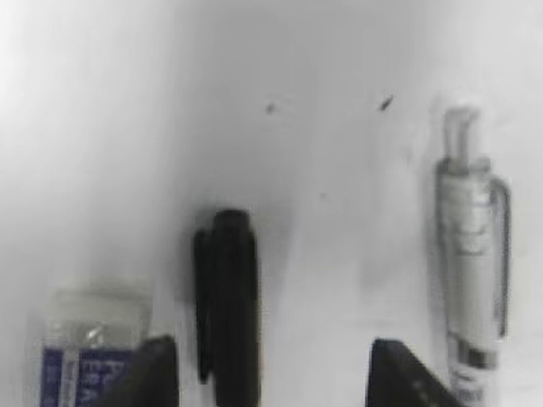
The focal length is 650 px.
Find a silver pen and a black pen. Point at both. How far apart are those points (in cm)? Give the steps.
Silver pen: pixel (473, 198), depth ≈ 13.5 cm
Black pen: pixel (224, 249), depth ≈ 13.0 cm
Gap across the image ≈ 5.2 cm
Depth gap = 13.5 - 13.0 = 0.5 cm
Distance = √(gap across the image² + depth gap²) = √(5.2² + 0.5²) = 5.2 cm
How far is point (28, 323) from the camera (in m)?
0.141
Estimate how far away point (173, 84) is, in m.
0.123
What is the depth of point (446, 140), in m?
0.135
